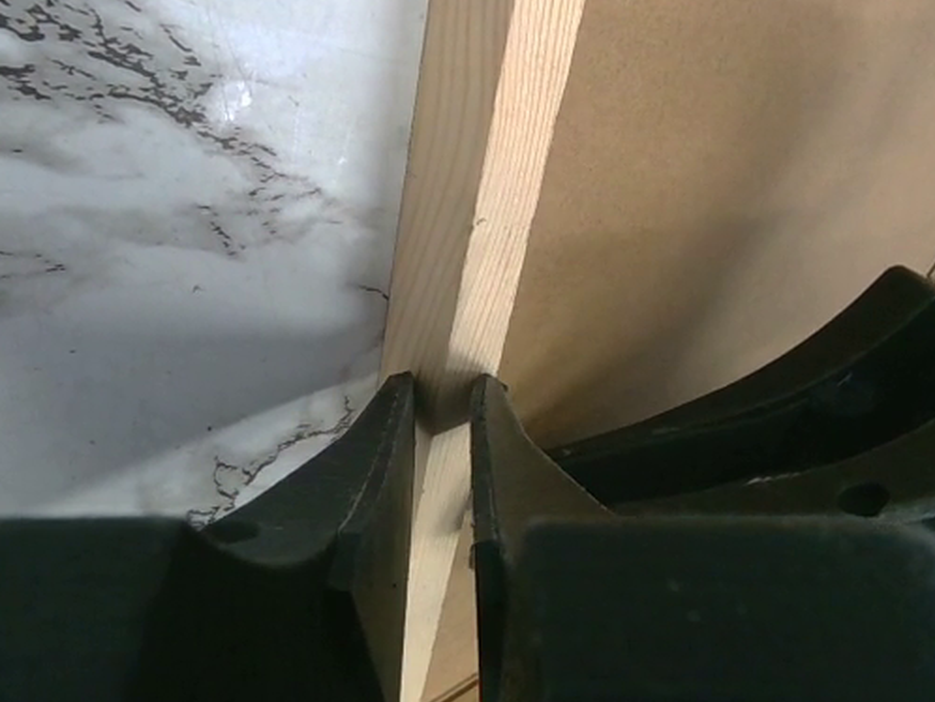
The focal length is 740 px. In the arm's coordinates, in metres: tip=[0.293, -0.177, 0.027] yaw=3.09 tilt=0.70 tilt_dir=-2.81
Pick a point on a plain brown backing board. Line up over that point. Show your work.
Plain brown backing board: pixel (819, 17)
Spot straight below the gripper: (444, 393)
Gap right in the image ≈ 0.118 m
Gap up in the image ≈ 0.054 m
Image right, in the arm's axes = (cos(yaw), sin(yaw)) = (cos(3.09), sin(3.09)) = (-0.999, 0.052)
Image up, in the arm's axes = (-sin(yaw), cos(yaw)) = (-0.052, -0.999)
Move = gap right * image right + gap up * image up = 0.118 * (-0.999, 0.052) + 0.054 * (-0.052, -0.999) = (-0.121, -0.048) m
Target = tip + move = (0.293, -0.177) + (-0.121, -0.048) = (0.172, -0.225) m
Length of the move = sqrt((-0.121)^2 + (-0.048)^2) = 0.130 m
Already lined up (within 0.02 m)? 0.130 >= 0.02, so no
